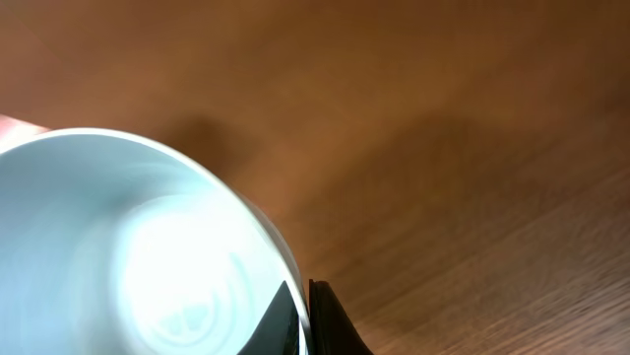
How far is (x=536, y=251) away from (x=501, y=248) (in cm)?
1.8

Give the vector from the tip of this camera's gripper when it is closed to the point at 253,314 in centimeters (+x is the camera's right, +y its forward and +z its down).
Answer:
(-2.4, 3.6, 2.2)

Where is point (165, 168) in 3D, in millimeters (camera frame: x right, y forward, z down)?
(-66, 143, -4)

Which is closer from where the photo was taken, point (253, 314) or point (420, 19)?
point (253, 314)

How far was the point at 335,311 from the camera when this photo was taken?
71 mm

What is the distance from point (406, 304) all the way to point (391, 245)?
35mm

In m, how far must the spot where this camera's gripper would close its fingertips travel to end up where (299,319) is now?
0.021

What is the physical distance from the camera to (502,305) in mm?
176

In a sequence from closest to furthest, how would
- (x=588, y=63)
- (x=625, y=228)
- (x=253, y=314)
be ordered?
(x=253, y=314) < (x=625, y=228) < (x=588, y=63)

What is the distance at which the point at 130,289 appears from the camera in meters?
0.144

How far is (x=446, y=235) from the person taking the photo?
0.630 feet

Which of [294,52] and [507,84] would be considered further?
[294,52]

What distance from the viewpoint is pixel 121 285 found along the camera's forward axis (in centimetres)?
14.5

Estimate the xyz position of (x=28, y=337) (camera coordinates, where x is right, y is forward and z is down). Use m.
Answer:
(-0.107, 0.119, 0.061)

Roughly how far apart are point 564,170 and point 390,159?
101 millimetres

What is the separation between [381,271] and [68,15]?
0.388 metres

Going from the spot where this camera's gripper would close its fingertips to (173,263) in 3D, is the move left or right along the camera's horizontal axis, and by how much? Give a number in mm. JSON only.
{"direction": "left", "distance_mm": 62}

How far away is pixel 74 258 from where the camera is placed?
14.2cm

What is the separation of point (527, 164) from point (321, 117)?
0.134 metres

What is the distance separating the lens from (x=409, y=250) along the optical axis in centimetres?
19.4

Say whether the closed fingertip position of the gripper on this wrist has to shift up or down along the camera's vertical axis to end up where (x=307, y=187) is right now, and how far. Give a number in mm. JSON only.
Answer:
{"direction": "up", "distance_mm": 27}

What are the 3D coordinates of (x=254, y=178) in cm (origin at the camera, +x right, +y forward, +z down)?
(-4.1, 23.0, 0.2)

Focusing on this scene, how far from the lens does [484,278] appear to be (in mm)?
181

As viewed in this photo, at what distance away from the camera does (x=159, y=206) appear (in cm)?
14.8

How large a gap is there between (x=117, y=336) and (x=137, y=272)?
2.8 cm

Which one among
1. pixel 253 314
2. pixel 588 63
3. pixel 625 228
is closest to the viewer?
pixel 253 314

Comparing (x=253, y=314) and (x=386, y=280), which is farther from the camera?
(x=386, y=280)
